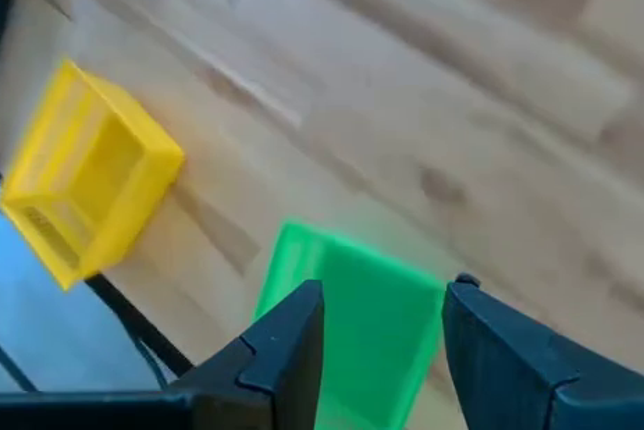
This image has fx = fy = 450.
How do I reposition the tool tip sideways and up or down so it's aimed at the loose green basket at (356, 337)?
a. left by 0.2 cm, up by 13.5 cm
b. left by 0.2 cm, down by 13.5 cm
b.
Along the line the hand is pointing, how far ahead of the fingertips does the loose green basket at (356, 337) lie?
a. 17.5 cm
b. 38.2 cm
a.
